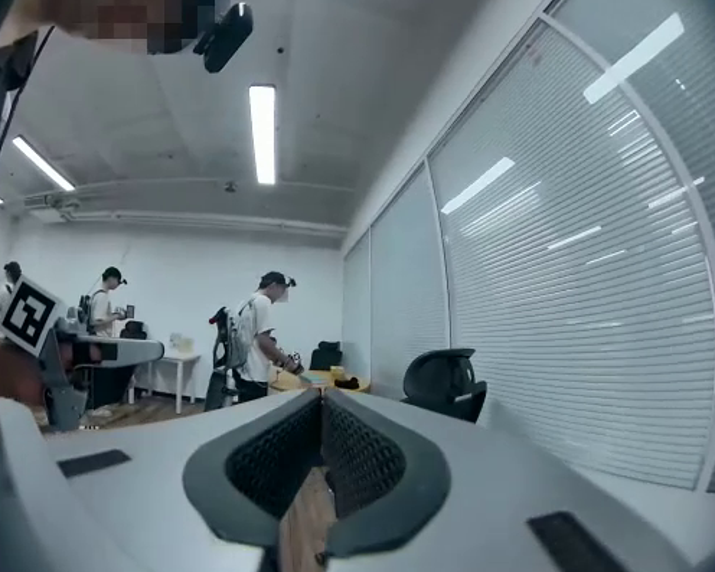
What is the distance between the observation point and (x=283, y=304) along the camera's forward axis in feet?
10.313

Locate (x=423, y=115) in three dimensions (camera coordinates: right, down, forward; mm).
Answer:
(517, -1243, 1367)

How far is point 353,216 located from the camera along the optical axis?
115.13 inches

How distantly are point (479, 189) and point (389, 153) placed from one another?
4.096 feet

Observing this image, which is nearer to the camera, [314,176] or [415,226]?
[415,226]

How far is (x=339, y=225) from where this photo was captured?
11.210ft

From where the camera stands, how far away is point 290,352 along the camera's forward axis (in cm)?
303.7

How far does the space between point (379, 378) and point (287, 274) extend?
2141mm

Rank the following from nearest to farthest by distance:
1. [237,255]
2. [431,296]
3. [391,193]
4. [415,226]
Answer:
[431,296] < [415,226] < [391,193] < [237,255]

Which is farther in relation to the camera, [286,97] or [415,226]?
[286,97]

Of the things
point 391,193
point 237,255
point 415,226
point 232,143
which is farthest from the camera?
point 237,255

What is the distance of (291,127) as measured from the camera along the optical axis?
7.483 ft

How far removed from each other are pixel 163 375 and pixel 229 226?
248.0cm

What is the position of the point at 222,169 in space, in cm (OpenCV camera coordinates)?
(-210.5, -189.7, 283.7)

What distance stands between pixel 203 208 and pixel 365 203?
2.561m

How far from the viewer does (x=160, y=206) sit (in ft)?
8.344

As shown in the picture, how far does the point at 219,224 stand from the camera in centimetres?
268.6

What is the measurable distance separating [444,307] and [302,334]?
7.906 feet

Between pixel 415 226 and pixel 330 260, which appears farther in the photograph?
pixel 330 260

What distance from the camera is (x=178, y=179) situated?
6.926 feet

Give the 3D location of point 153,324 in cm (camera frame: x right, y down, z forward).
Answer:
(-304.4, 60.2, 243.0)

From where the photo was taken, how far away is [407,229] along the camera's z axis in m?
1.628

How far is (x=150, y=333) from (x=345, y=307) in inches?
118.89
